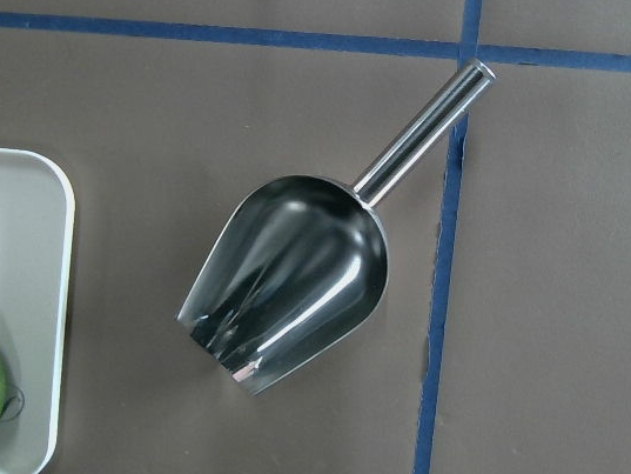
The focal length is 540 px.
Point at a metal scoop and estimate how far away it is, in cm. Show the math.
Pixel: (295, 271)
Edges: (211, 353), (491, 72)
Size in pixels = √((491 − 211)² + (353 − 72)²) = 397 px
True size ≈ 23.3 cm
Distance = focal length × true size / size in pixels = 540 × 23.3 / 397 = 31.7 cm
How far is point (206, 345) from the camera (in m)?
0.341
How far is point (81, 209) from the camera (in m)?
0.362
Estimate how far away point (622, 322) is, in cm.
33.2
